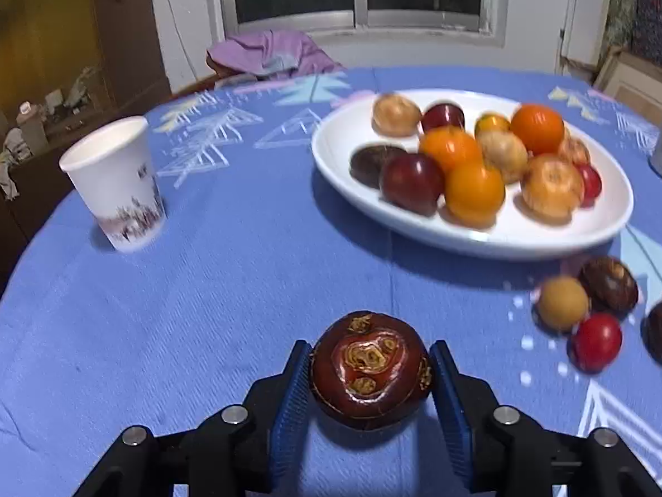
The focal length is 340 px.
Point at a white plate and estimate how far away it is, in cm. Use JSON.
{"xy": [351, 135], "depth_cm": 28.6}
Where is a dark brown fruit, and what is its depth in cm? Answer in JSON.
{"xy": [369, 377], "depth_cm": 10.4}
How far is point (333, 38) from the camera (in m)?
1.118
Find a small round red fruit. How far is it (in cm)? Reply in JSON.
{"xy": [596, 342], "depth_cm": 13.5}
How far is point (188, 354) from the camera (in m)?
0.157
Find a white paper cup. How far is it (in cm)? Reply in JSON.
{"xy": [109, 165], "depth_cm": 16.6}
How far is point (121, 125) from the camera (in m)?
0.197
